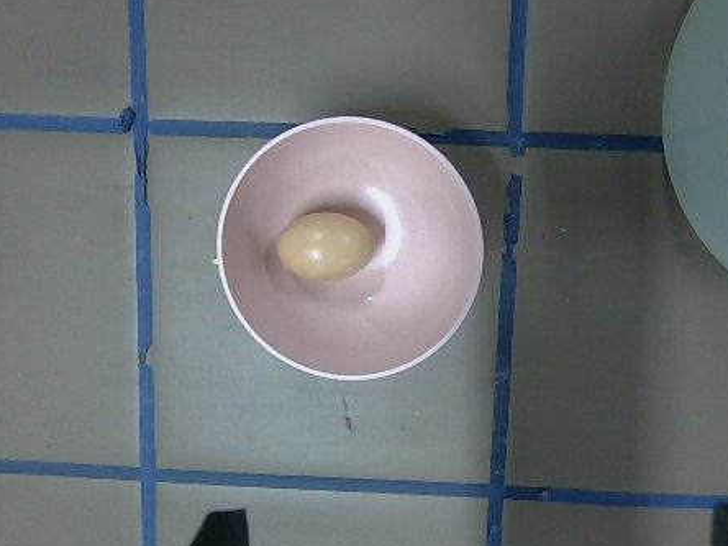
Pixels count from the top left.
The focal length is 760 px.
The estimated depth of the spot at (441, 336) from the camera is 42.3 cm.
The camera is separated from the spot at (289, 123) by 48.2 cm.
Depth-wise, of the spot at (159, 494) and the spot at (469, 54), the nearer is the spot at (469, 54).
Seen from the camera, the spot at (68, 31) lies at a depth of 48.6 cm.
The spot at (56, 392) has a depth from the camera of 53.5 cm.
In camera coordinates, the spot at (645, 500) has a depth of 50.5 cm.
